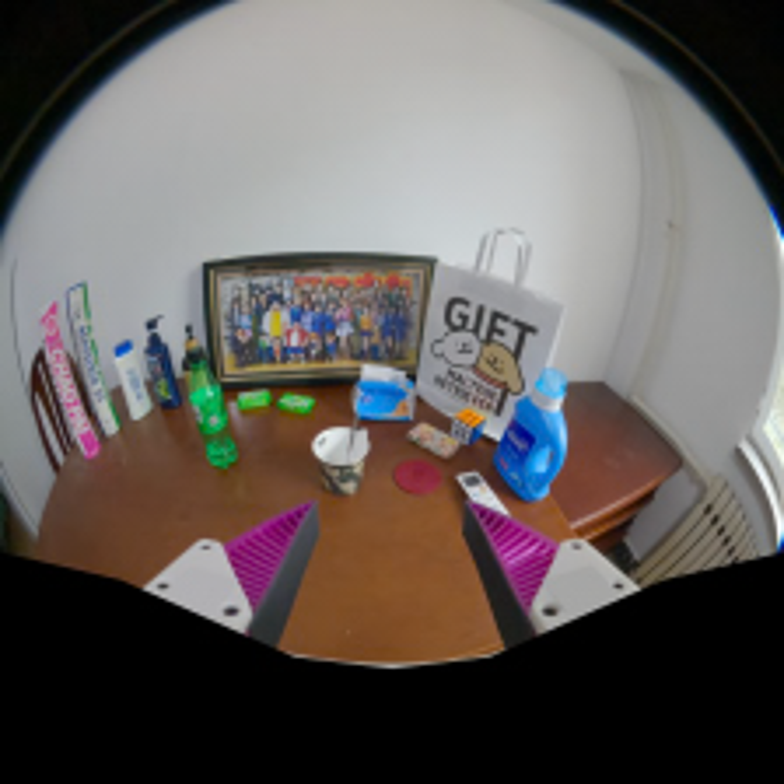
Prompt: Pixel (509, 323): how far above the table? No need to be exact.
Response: roughly 275 mm

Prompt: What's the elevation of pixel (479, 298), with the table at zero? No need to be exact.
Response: roughly 302 mm

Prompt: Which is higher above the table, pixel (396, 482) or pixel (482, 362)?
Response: pixel (482, 362)

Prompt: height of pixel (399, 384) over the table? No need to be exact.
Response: roughly 88 mm

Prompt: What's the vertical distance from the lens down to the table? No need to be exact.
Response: roughly 437 mm

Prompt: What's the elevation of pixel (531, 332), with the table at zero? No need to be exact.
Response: roughly 274 mm

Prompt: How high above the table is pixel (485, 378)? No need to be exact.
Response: roughly 138 mm

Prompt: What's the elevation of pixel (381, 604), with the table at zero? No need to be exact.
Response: roughly 0 mm

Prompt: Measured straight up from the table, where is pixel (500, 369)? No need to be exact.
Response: roughly 173 mm

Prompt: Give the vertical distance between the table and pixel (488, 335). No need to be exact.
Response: roughly 232 mm

